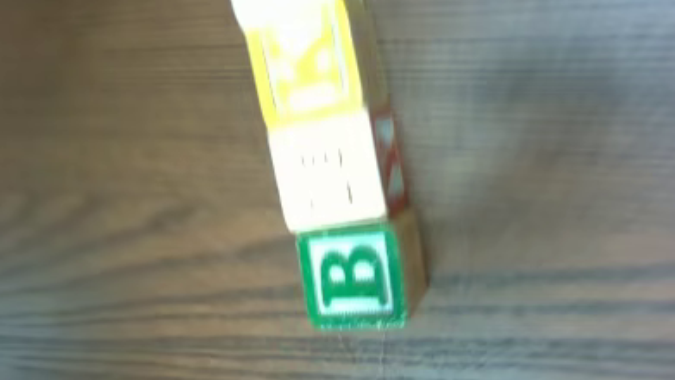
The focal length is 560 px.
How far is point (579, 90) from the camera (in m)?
0.155
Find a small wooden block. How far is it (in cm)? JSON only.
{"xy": [313, 50], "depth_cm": 15.5}
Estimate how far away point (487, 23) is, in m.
0.162
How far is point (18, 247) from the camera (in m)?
0.266
